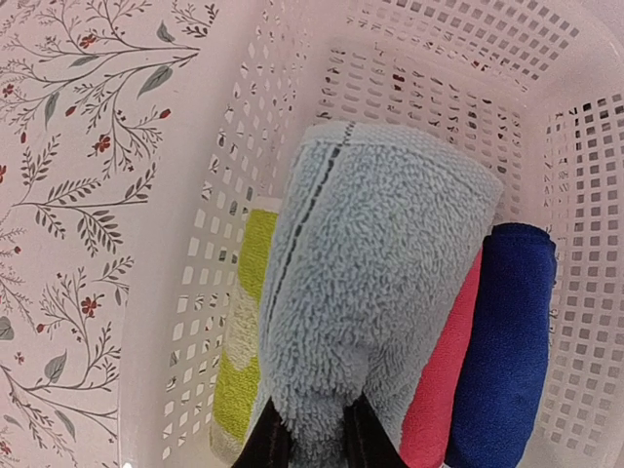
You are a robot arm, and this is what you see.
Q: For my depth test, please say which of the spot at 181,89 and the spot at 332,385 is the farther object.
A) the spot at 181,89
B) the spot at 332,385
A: A)
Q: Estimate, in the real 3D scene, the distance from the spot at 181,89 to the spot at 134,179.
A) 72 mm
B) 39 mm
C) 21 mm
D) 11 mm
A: A)
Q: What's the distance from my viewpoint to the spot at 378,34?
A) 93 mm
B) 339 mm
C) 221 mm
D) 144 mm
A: C)
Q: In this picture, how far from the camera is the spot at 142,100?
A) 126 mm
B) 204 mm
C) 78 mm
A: B)
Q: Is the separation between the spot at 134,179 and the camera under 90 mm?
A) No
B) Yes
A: A)
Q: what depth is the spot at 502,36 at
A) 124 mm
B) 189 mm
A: B)
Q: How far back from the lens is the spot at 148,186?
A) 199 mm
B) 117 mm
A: A)
